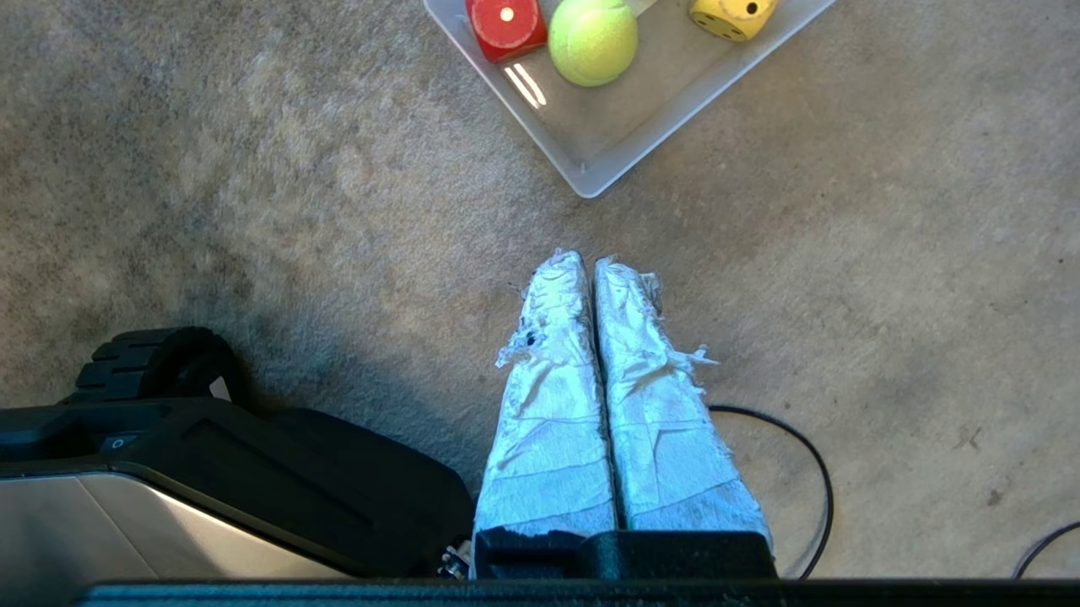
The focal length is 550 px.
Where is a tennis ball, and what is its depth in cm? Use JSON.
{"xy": [579, 40], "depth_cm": 37.5}
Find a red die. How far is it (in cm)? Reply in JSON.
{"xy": [519, 39], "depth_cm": 38.1}
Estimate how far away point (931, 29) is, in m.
0.43
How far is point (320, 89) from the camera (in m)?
0.44
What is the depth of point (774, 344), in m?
0.52
